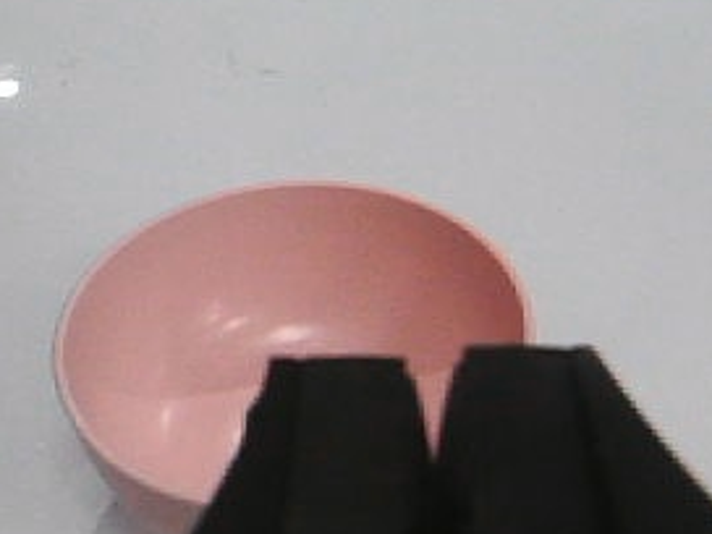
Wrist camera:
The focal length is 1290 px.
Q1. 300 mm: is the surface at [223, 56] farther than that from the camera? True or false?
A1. True.

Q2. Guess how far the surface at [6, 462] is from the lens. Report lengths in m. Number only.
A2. 0.407

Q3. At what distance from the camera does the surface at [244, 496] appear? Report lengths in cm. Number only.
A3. 9.5

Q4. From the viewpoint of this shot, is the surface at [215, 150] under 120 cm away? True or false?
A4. True.

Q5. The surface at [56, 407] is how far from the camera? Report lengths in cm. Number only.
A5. 42.5

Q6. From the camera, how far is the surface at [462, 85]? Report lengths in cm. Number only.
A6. 57.6

